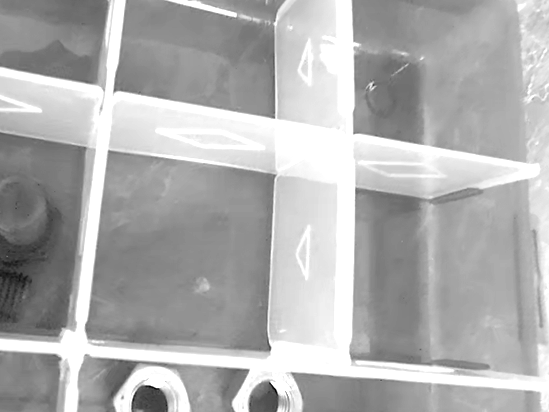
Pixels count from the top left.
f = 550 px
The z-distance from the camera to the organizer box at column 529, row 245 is 203mm.
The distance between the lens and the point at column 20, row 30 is 185mm.
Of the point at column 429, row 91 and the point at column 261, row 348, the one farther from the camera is the point at column 429, row 91.
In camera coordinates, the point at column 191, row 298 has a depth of 197mm.
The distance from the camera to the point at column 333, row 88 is 177mm.
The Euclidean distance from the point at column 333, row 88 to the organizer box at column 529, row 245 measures 86mm.
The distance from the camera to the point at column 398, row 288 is 234mm.
